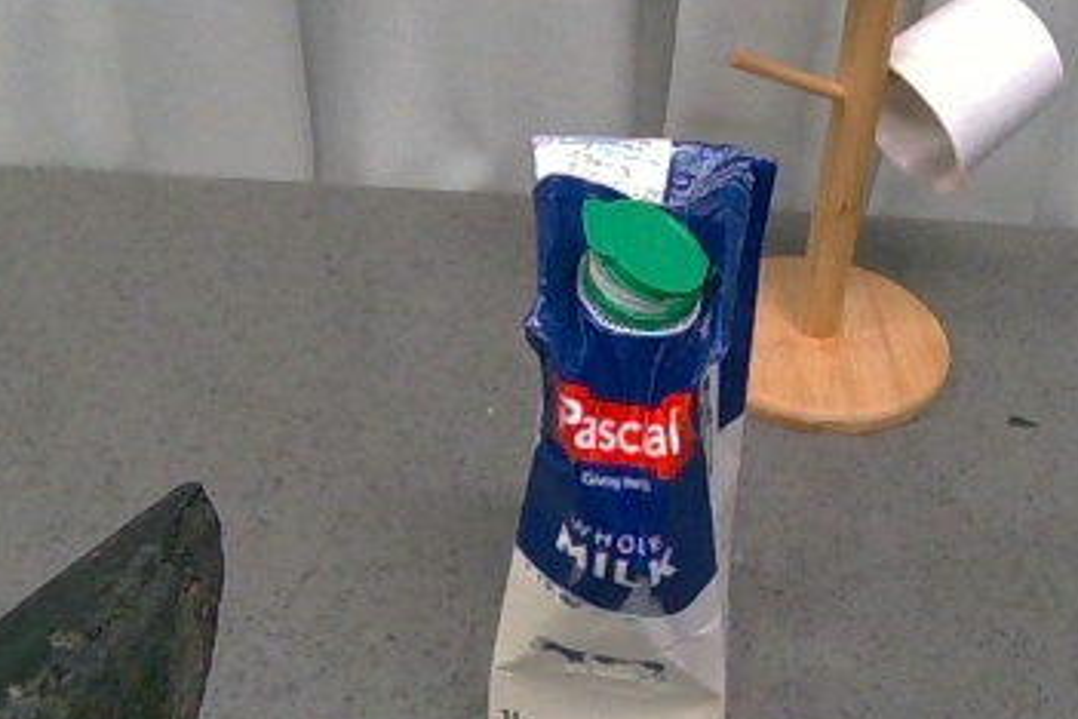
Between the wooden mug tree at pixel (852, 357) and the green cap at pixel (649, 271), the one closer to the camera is the green cap.
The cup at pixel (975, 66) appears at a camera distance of 514 millimeters.
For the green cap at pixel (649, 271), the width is 31 millimeters.
